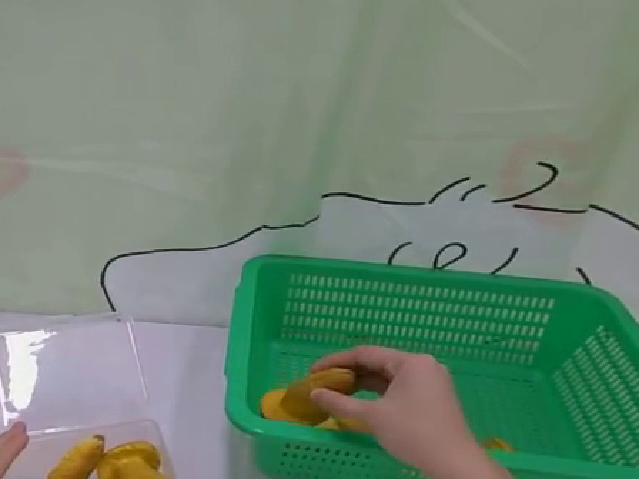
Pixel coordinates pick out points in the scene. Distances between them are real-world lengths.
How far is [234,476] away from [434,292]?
0.29 meters

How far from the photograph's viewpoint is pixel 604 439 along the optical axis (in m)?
0.65

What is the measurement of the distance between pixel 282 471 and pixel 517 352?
1.037 feet

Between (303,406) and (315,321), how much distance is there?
0.22 meters

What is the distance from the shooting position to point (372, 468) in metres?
0.55

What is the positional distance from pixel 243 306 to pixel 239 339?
5.3 cm

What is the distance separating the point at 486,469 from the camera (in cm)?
43.0

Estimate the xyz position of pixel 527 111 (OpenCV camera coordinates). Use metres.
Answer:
(0.156, -0.109, 0.618)

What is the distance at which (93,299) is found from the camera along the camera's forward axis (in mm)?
723

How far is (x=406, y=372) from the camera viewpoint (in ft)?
1.54

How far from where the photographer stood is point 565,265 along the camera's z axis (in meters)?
0.76

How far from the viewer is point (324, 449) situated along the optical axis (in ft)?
1.75

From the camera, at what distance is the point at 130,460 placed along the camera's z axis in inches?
19.55

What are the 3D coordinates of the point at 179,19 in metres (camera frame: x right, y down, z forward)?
(-0.112, -0.196, 0.557)

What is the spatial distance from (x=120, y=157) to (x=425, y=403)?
0.37 m

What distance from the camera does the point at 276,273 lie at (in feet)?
2.29

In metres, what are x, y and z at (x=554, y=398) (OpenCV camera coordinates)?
(0.217, 0.170, 0.725)
